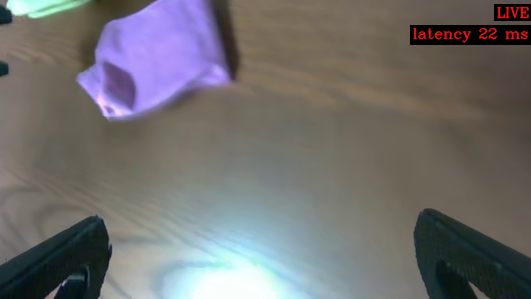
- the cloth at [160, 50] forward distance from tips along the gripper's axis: 28.2 cm
